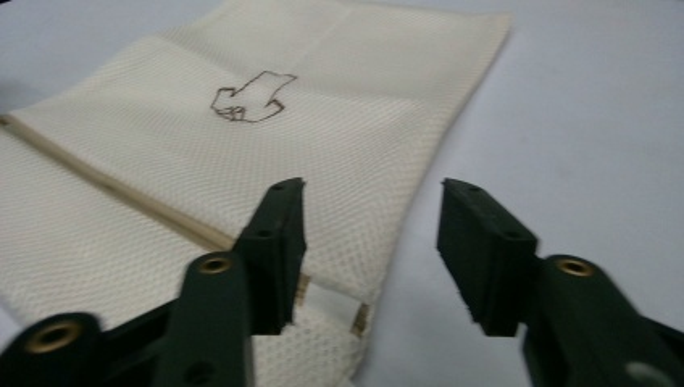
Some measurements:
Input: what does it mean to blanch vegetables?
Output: boil briefly, then chill in ice water
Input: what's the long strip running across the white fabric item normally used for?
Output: zipping it open and closed
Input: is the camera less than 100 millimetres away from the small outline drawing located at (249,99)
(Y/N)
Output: N.
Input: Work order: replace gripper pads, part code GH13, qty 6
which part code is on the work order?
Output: GH13
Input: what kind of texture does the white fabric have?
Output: fine mesh weave
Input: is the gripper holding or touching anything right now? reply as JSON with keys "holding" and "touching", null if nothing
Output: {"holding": null, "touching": null}
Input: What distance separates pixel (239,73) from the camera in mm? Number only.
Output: 285
